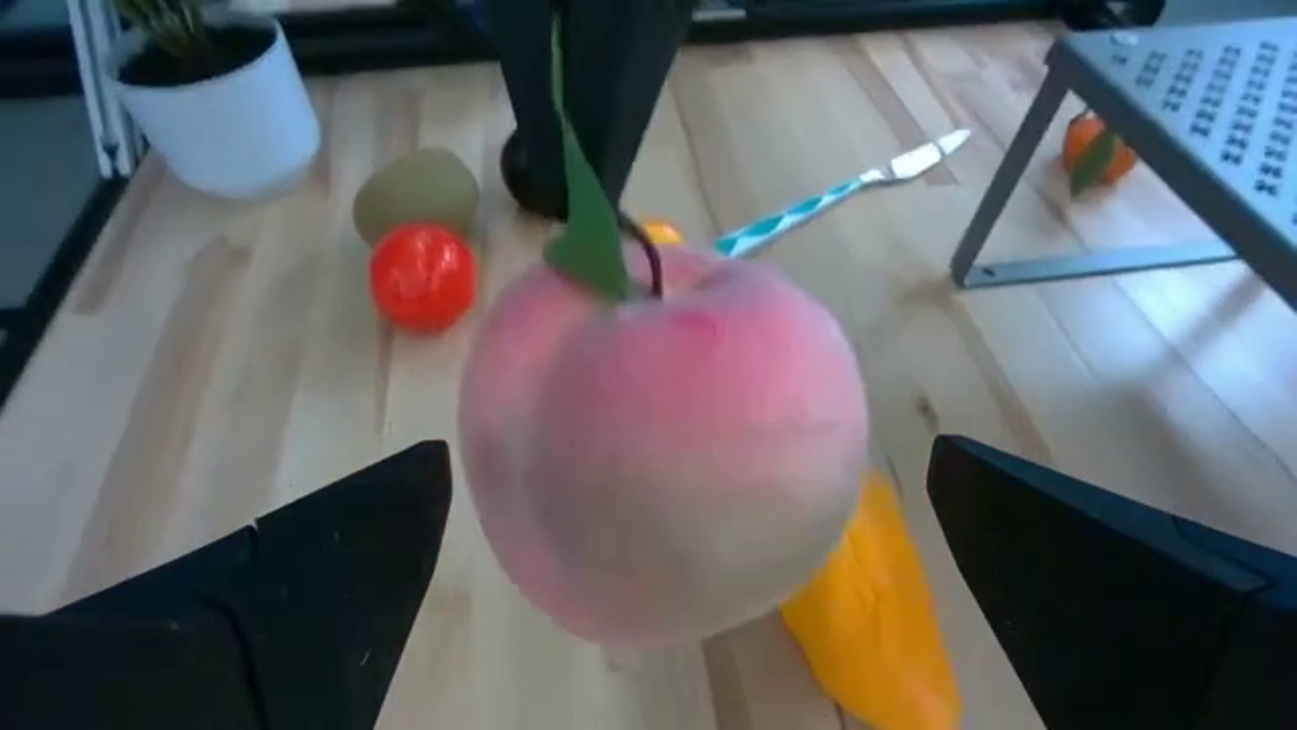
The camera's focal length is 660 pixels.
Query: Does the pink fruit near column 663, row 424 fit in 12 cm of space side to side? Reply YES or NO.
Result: YES
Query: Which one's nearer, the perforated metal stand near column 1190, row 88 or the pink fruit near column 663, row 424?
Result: the pink fruit
